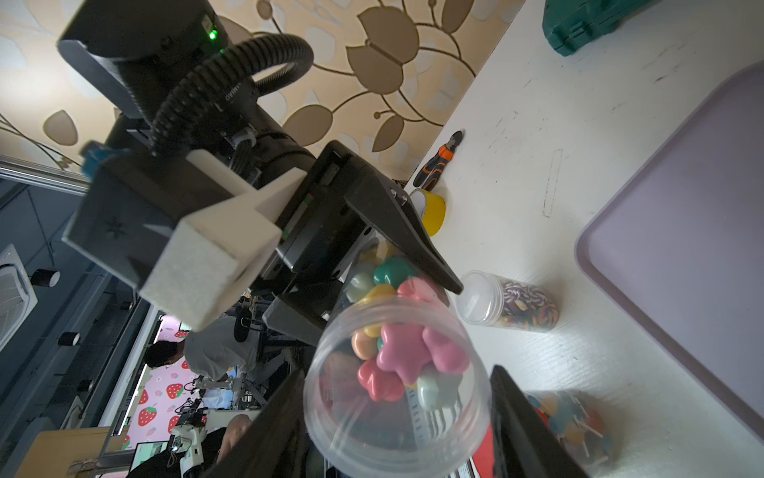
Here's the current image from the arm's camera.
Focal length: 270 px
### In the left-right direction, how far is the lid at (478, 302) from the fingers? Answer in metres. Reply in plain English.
The left/right gap between the gripper fingers and the lid at (478, 302) measures 0.091 m to the right.

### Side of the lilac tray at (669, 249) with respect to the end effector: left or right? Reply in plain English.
The lilac tray at (669, 249) is positioned to the gripper's right.

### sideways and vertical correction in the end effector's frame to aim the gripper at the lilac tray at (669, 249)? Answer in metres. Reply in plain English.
The alignment correction needed for the lilac tray at (669, 249) in the tool frame is 0.257 m to the right and 0.034 m down.

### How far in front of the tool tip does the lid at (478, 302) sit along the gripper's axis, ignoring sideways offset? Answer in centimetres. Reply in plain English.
Looking down the gripper's axis, the fingertips are behind the lid at (478, 302) by 15.6 cm.

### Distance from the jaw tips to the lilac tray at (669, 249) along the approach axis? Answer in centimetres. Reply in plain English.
In the gripper's forward direction, the gap from the tips to the lilac tray at (669, 249) measures 15.3 cm.

